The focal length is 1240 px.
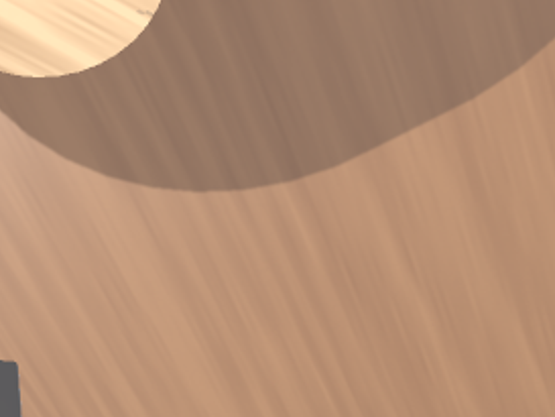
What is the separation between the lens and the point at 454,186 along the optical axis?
0.174 m

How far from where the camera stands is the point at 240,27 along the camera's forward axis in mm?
154

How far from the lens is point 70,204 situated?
0.549ft

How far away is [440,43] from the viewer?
0.524ft

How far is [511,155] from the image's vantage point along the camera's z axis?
6.77 inches

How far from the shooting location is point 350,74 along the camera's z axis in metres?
0.161

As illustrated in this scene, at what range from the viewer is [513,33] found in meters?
0.160

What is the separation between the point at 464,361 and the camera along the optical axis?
196 mm
